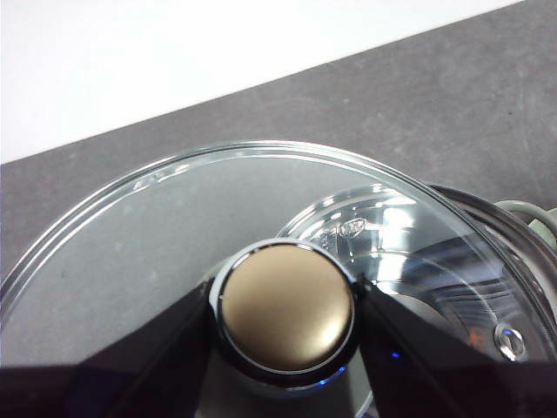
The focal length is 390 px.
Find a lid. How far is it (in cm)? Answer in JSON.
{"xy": [157, 232], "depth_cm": 17.3}
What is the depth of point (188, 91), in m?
0.703
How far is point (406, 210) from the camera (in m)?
0.172
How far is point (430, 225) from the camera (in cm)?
17.0
